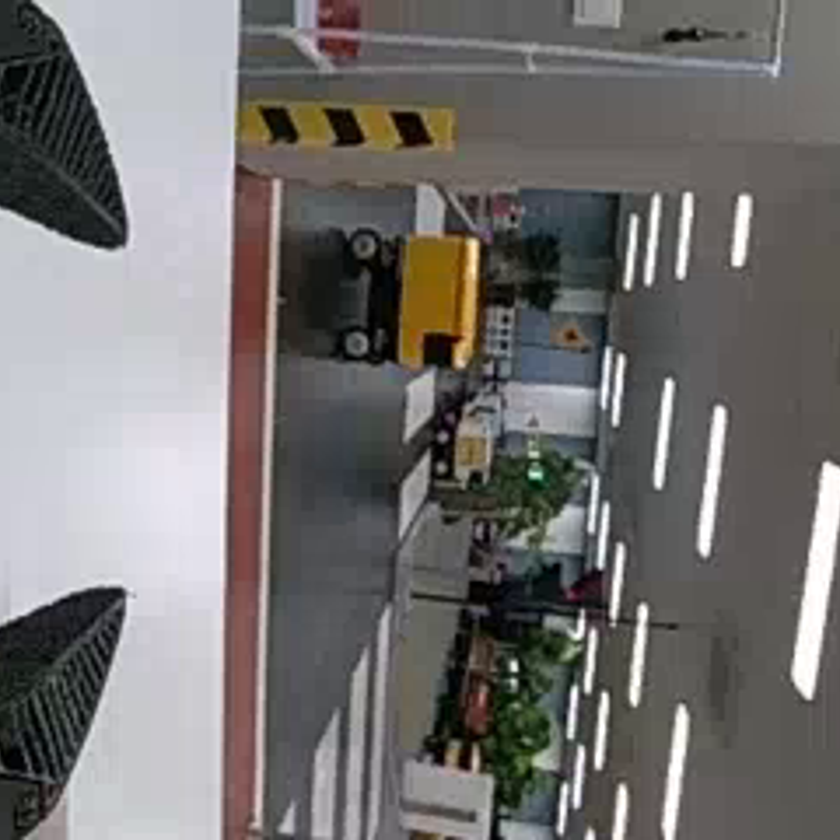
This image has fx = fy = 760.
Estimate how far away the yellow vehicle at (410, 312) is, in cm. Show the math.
Actual size ≈ 71.2 cm
Edges: (406, 365), (416, 236)
Apparent size = √((416 − 406)² + (365 − 236)²) = 129 px
Depth = focal length × actual size / apparent size = 760 × 71.2 / 129 = 419.5 cm
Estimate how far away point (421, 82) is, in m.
2.09
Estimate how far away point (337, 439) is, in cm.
443.9
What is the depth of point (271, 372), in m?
3.25
